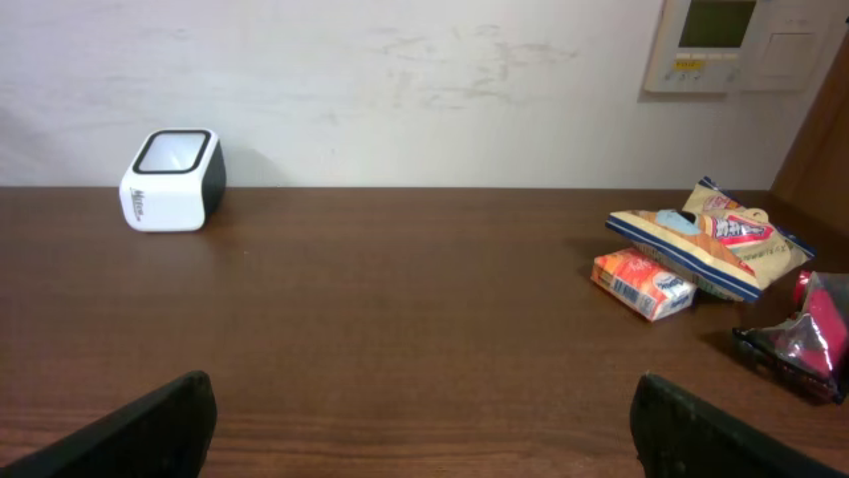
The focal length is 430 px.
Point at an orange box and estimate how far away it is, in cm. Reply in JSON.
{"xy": [644, 286], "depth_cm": 38.1}
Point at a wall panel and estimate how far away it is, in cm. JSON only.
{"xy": [723, 40], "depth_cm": 55.0}
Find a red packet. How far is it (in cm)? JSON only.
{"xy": [811, 340], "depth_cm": 32.8}
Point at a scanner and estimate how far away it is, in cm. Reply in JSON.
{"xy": [174, 179], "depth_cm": 47.9}
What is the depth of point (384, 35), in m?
0.534
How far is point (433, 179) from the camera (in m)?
0.630
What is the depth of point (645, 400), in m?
0.090
